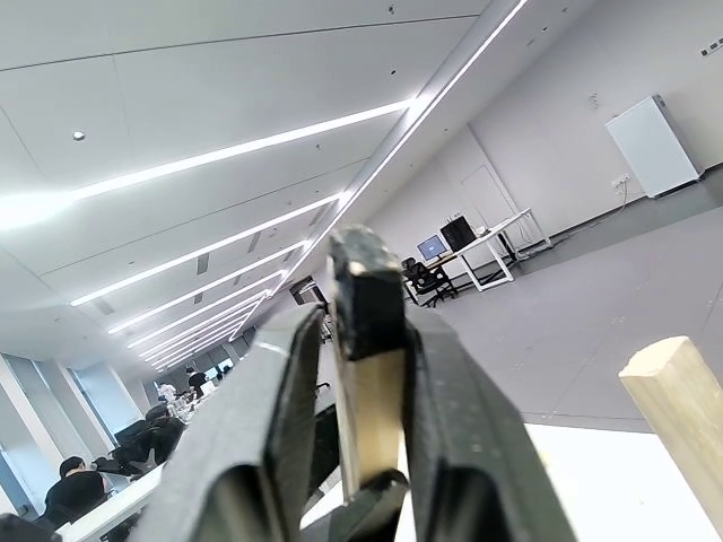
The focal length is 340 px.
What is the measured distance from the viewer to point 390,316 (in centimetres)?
7.5

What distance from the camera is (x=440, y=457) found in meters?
0.054

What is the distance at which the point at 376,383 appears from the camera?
0.260 feet

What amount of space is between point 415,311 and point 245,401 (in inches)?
1.70

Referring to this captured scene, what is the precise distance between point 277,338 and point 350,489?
0.196 feet

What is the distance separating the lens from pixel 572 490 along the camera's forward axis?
1.200ft

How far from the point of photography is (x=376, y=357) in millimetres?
77

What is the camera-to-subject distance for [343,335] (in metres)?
0.078

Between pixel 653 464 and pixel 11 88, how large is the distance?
8.179ft

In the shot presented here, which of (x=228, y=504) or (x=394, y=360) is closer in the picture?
(x=228, y=504)

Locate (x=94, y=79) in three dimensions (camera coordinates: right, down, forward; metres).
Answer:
(-1.333, -1.064, 1.711)

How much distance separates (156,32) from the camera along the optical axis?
1669mm

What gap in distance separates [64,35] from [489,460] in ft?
7.357

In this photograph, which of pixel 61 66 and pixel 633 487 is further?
pixel 61 66

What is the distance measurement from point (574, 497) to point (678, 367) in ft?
0.839

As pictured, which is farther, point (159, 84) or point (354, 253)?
point (159, 84)

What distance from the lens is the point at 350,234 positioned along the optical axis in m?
0.081

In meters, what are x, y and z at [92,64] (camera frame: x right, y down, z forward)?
(-1.292, -1.094, 1.639)

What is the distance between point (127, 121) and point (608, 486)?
2647 millimetres

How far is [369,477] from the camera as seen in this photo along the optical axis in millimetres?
97

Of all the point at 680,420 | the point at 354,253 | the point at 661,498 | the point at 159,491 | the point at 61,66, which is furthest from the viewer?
the point at 61,66

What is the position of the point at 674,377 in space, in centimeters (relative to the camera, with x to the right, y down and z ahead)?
(16.5, 4.5, 17.8)

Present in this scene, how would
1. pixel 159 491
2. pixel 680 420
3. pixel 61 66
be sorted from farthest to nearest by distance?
pixel 61 66 → pixel 680 420 → pixel 159 491
